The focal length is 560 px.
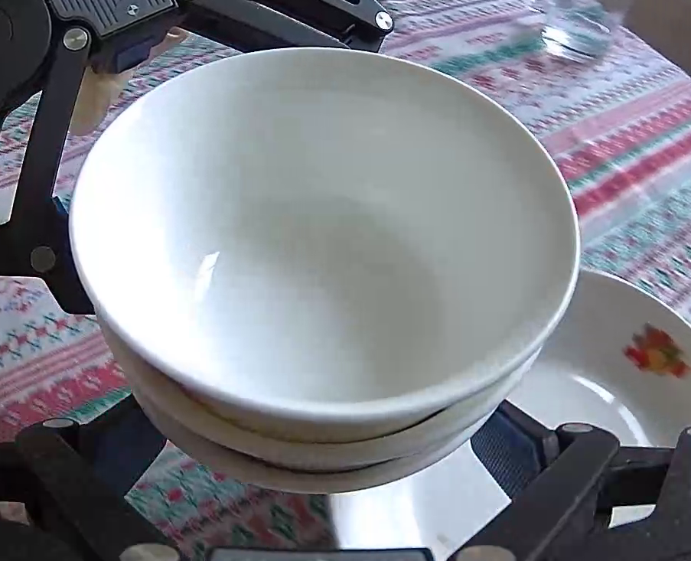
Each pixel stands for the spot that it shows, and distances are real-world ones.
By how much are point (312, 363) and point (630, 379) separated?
0.597 feet

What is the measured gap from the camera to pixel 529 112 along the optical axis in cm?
38.1

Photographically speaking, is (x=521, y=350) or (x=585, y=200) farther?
(x=585, y=200)

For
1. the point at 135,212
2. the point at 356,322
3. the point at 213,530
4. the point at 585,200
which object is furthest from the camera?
the point at 585,200

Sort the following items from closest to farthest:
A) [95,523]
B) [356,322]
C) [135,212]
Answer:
[95,523] → [135,212] → [356,322]

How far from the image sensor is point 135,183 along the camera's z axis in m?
0.119

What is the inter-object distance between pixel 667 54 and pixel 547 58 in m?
0.667

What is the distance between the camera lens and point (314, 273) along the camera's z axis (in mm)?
146

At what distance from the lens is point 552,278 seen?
0.349 ft

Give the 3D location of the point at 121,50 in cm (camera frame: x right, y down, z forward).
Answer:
(-6.5, -6.7, 14.8)

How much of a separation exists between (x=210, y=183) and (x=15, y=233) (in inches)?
2.18

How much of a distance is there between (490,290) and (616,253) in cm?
22.5

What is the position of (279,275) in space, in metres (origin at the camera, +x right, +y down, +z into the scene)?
(-0.017, -0.001, 0.145)

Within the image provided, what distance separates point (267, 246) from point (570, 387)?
0.178 meters

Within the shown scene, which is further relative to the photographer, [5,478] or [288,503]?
[288,503]

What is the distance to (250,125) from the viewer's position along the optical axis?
14.1 centimetres

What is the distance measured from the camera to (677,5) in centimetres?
80.2

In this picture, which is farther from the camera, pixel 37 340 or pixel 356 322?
pixel 37 340

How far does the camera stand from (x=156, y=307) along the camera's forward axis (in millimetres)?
121

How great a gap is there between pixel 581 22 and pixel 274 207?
0.379 metres

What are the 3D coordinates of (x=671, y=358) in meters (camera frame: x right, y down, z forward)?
(0.150, 0.037, 0.230)

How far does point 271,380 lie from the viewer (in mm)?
128

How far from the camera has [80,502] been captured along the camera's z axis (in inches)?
2.63
